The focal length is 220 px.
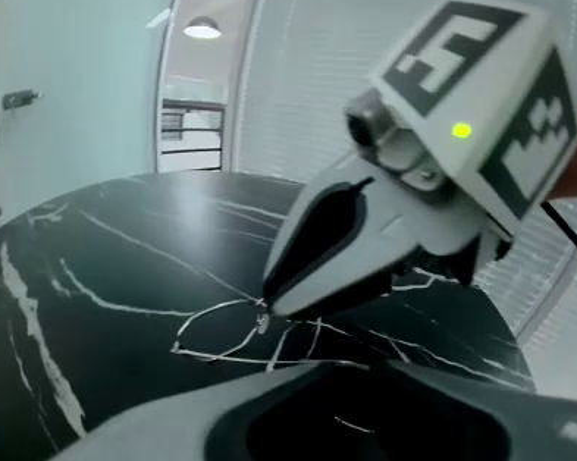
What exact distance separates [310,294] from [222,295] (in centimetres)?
11.0

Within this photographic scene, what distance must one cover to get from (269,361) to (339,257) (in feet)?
0.307

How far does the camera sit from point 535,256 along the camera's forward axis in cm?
29.9

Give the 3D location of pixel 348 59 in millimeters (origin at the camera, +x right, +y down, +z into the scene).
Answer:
(130, -464, 510)

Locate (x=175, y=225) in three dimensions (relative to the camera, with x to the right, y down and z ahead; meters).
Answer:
(-0.163, -0.009, 0.323)

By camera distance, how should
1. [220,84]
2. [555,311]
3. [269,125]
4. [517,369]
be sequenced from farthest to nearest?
[220,84] → [269,125] → [555,311] → [517,369]

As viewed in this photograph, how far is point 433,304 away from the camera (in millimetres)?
203

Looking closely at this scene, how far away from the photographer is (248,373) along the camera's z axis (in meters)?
0.137

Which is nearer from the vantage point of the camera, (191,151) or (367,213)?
(367,213)

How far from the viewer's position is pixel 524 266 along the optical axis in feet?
1.045

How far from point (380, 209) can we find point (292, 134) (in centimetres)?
64.3

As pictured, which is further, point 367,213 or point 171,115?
point 171,115

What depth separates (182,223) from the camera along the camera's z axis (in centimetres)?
32.8

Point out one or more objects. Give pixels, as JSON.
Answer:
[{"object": "glasses", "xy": [226, 334]}]

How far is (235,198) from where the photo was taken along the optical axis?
444 millimetres

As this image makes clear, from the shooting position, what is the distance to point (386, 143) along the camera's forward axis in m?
0.108

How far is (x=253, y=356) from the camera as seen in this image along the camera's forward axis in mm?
150

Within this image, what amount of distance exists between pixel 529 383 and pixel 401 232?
208 millimetres
